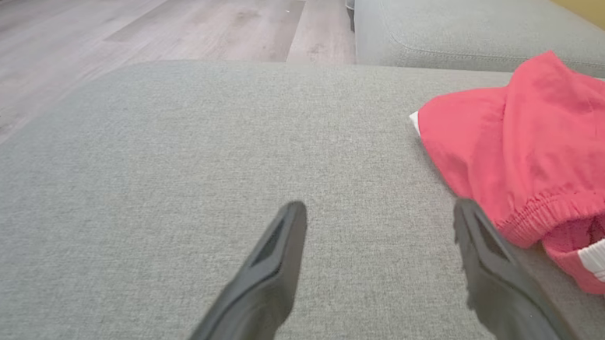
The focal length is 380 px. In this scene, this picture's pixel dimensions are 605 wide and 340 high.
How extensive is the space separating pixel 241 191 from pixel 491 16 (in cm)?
72.7

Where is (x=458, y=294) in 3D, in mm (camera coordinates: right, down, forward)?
(85, 69, 197)

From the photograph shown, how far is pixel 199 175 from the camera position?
0.948 feet

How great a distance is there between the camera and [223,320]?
7.3 cm

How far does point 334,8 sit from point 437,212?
2229mm

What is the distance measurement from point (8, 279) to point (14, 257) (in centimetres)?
1.7

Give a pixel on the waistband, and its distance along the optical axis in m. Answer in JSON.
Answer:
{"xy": [579, 223], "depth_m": 0.181}

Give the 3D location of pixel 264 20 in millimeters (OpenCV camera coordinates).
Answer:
(-184, -753, 2000)

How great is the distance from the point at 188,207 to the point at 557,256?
0.221 meters

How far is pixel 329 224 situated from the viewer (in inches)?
9.48

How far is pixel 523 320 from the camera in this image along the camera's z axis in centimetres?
6.3

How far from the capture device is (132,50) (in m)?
1.610

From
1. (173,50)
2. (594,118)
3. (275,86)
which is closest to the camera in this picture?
(594,118)

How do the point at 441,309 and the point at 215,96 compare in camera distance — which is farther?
the point at 215,96

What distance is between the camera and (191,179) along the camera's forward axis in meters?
0.285

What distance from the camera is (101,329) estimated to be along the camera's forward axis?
7.95 inches

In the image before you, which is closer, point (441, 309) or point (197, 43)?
point (441, 309)

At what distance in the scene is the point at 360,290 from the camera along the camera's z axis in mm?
204
